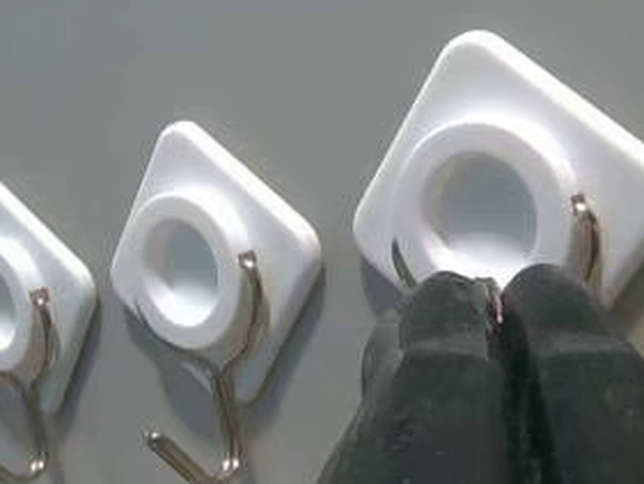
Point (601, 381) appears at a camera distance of 7.1 cm.
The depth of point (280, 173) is 15.9 cm.
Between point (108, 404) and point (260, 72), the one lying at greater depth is point (108, 404).
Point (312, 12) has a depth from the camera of 14.9 cm.
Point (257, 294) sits 16.0 cm from the camera.
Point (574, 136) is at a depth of 12.0 cm.
